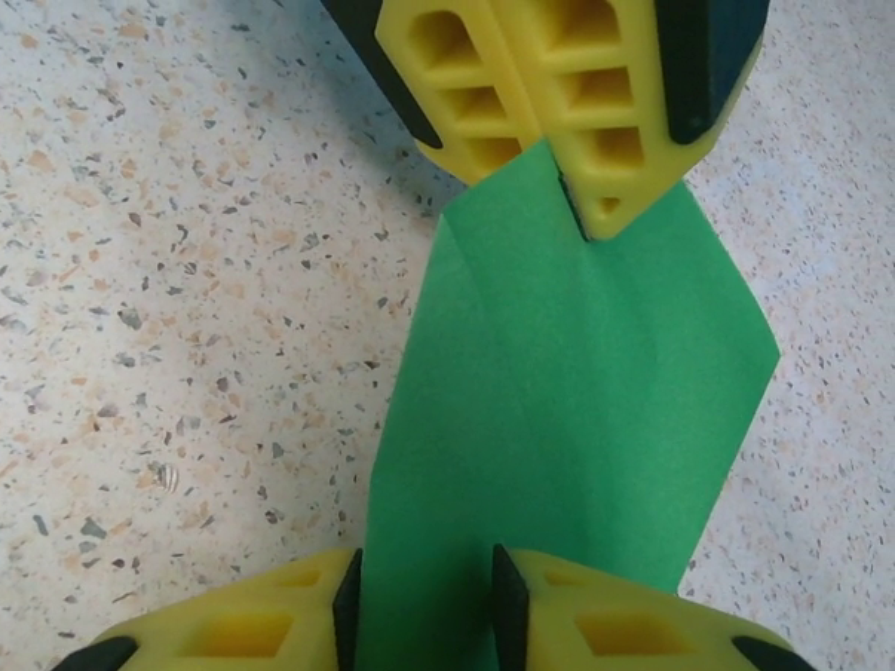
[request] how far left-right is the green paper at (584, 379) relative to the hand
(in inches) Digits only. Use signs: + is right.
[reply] +1.2
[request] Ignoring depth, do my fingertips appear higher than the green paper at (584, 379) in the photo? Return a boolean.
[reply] False
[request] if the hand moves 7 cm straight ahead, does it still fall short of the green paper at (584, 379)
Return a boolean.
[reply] False
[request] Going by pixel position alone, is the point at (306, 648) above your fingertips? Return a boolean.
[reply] False
